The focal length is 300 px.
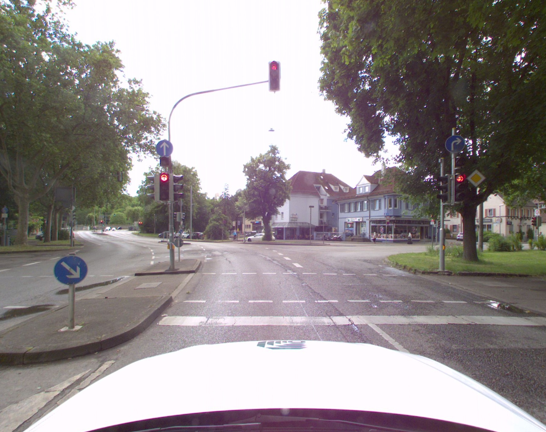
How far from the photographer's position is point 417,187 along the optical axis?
14684mm

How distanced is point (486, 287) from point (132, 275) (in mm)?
11089

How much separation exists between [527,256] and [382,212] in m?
25.8

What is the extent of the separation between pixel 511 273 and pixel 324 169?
57.9 metres

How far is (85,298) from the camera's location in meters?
6.98

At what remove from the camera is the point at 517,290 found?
24.3ft

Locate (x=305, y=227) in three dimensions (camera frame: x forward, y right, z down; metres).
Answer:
(60.19, 6.62, 2.41)

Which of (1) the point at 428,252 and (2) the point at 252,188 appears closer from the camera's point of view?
(1) the point at 428,252

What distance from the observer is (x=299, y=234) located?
57320 mm

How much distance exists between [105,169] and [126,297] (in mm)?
31294

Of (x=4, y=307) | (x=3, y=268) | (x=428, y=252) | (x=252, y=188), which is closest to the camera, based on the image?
(x=4, y=307)

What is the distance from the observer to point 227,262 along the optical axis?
534 inches

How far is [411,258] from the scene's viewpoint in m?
15.9

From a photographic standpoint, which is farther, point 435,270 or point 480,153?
point 480,153

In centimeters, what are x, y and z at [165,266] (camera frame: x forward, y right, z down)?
(1179, -423, 198)

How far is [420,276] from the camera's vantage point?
992 centimetres

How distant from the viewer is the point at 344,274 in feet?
32.7

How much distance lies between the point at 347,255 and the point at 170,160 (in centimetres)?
1237

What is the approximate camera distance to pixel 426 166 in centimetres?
1466

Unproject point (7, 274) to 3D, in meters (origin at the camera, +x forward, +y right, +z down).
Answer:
(11.05, -9.76, 2.15)

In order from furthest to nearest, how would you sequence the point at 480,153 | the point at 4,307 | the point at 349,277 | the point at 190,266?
the point at 480,153 > the point at 190,266 > the point at 349,277 > the point at 4,307

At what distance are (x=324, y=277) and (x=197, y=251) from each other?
1397 cm

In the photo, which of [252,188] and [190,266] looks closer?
[190,266]
